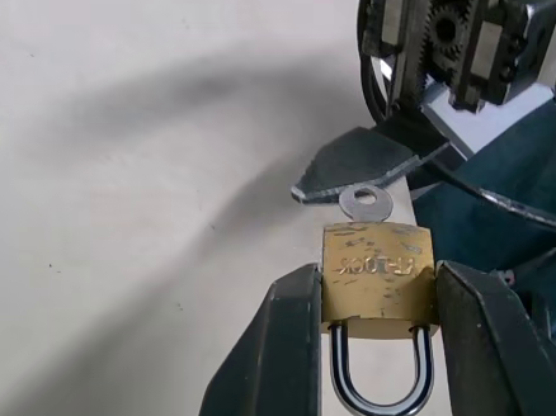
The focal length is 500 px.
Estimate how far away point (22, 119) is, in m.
0.145
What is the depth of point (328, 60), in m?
0.313
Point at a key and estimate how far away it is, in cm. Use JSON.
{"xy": [366, 202], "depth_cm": 12.3}
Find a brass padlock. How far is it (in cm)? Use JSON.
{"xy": [377, 284], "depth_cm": 10.0}
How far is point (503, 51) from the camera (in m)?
0.160
